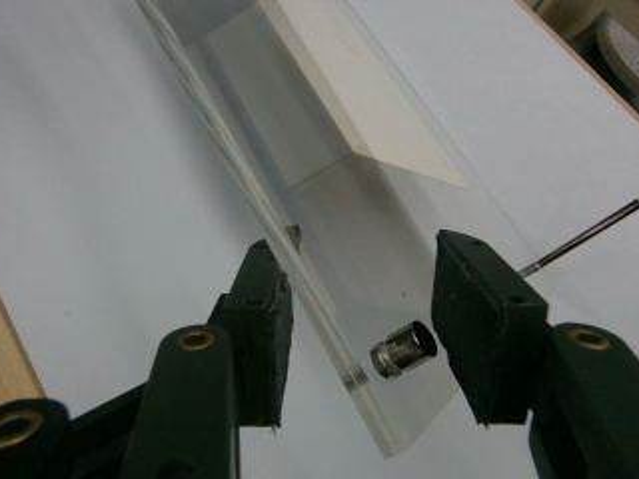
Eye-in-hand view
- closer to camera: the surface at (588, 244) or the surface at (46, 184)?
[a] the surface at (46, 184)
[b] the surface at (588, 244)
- [a]
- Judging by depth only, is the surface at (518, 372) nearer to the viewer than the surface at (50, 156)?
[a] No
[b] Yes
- [b]
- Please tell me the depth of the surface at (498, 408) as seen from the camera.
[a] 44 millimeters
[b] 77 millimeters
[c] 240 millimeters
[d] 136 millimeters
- [b]
